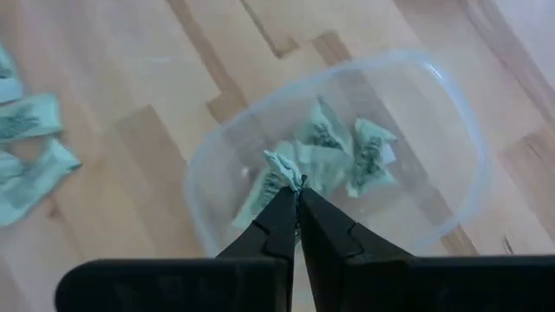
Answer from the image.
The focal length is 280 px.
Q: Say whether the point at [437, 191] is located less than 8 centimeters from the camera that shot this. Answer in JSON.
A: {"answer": false}
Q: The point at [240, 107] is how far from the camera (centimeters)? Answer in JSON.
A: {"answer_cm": 18.6}
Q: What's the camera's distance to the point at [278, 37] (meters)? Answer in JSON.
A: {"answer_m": 0.188}
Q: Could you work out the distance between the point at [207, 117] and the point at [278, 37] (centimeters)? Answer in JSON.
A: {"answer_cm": 7.1}
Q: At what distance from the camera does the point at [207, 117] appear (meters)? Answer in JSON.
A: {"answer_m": 0.186}
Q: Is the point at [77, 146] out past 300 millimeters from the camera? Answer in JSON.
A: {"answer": false}
